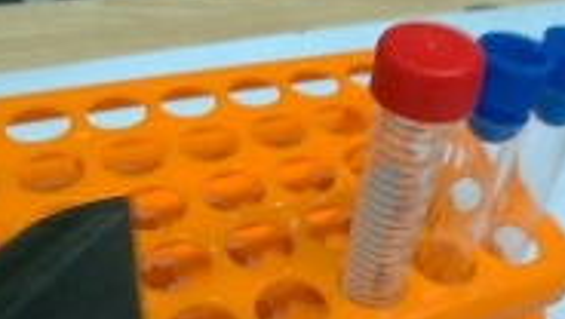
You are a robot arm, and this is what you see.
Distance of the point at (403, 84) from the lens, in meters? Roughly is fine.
~0.12m
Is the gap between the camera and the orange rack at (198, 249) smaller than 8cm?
no
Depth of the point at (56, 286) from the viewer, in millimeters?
~71mm
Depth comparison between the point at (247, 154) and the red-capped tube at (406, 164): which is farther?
the point at (247, 154)
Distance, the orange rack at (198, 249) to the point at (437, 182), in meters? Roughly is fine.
~0.07m
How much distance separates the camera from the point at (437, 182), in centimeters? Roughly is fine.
~14cm
